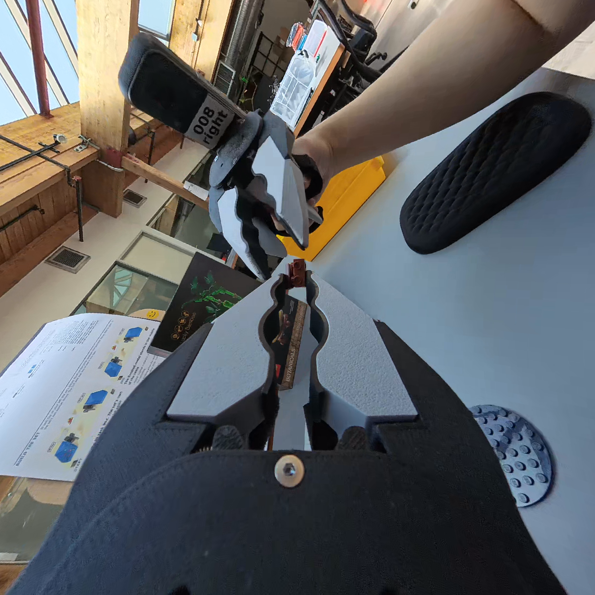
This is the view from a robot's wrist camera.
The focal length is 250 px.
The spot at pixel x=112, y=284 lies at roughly 430.0 centimeters from the camera.
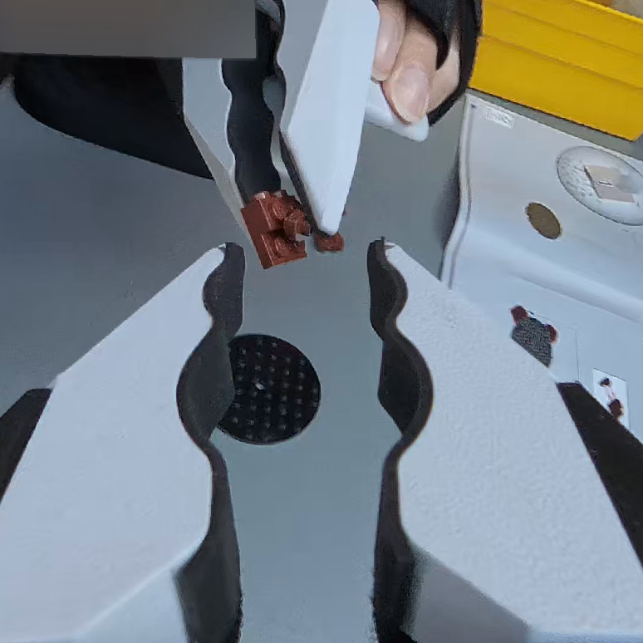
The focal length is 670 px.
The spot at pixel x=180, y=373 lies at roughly 9.6 centimeters from the camera.
